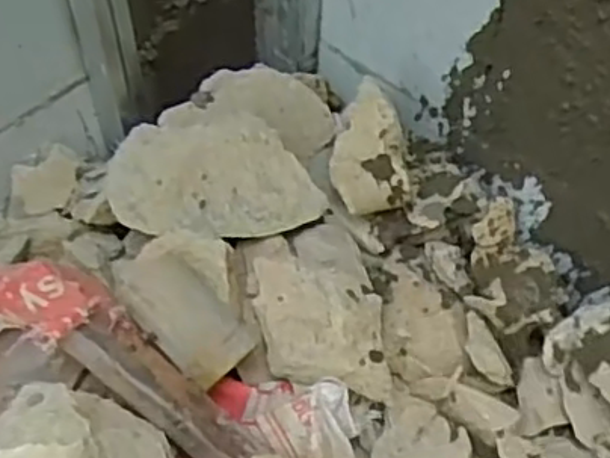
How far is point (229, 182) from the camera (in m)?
0.812
